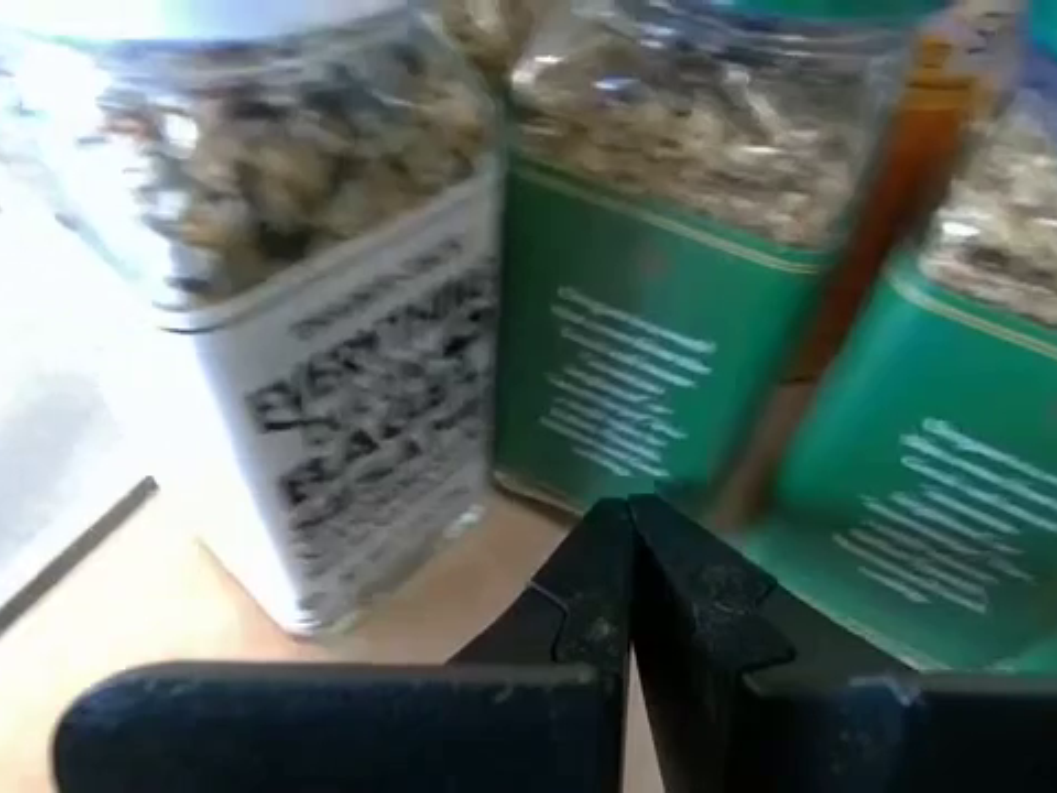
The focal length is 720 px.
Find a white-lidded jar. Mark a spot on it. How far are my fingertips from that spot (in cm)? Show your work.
Where the fingertips would meet: at (619, 527), depth ≈ 11.0 cm
White-lidded jar: at (252, 139), depth ≈ 5.6 cm
Ahead = object depth - fingertip depth = 5.6 - 11.0 = -5.4 cm
Right of the fingertips ≈ -3.4 cm
Down from the fingertips ≈ -4.0 cm
Total distance = √(ahead² + right² + down²) = √((-5.4)² + (-3.4)² + (-4.0)²) = 7.5 cm
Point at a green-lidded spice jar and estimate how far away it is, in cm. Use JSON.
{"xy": [1025, 439], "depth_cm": 7.9}
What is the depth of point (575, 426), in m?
0.111
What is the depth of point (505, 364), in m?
0.108
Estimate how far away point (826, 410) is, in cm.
9.3
